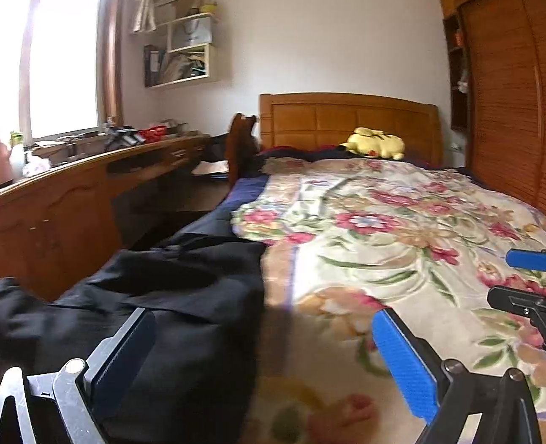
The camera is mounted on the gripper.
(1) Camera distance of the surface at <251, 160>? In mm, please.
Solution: About 1464 millimeters.
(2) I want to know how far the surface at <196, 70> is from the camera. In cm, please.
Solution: About 156.8 centimeters.
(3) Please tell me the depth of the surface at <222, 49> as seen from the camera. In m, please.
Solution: About 1.627 meters.
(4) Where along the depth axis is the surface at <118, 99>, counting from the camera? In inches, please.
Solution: About 50.7 inches.
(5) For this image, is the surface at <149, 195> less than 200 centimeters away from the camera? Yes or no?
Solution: Yes.
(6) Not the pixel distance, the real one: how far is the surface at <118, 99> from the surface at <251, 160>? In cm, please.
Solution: About 95.4 centimeters.
